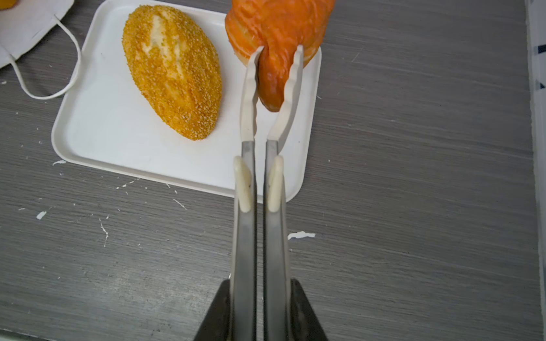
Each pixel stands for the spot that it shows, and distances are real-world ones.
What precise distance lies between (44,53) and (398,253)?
51.5 cm

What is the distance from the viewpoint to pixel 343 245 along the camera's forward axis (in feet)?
0.859

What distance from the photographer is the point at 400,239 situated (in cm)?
26.8

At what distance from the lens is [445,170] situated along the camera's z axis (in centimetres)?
28.5

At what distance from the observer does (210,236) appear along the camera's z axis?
0.829ft

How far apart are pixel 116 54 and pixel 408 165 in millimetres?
403

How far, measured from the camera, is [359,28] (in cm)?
31.0

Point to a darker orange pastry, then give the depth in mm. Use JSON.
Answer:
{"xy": [283, 13], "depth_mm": 150}

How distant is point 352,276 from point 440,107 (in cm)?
23.4

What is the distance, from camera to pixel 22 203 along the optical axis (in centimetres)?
24.4

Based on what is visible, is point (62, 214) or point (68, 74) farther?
point (68, 74)

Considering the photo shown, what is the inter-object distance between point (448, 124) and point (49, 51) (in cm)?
53.9

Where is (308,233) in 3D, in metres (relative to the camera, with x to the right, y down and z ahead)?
(0.040, 0.070, 0.261)

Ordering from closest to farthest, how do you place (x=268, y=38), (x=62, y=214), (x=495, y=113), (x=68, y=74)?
1. (x=268, y=38)
2. (x=62, y=214)
3. (x=68, y=74)
4. (x=495, y=113)

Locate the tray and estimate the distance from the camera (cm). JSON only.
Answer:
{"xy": [103, 131], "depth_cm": 26.1}

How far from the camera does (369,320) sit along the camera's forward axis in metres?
0.251

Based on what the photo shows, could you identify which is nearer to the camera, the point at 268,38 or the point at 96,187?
the point at 268,38

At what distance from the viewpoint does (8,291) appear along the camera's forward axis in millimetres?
228

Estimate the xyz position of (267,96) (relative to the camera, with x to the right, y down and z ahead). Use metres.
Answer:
(-0.005, -0.047, 0.147)
